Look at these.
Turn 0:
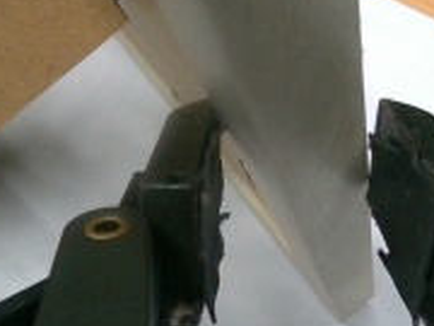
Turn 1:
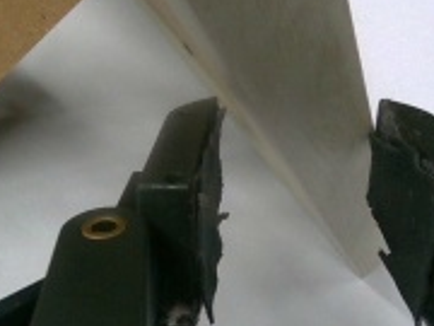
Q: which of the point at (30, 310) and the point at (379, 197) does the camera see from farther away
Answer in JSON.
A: {"result": "point at (379, 197)"}
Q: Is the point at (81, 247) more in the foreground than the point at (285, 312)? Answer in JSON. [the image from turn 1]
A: {"result": true}
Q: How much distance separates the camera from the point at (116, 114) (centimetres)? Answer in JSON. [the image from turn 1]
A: {"result_cm": 25.0}
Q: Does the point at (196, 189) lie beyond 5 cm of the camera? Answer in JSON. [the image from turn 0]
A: {"result": true}
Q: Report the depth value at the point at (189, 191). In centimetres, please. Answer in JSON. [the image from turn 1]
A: {"result_cm": 7.3}
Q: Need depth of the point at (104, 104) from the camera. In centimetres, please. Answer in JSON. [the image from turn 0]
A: {"result_cm": 28.2}
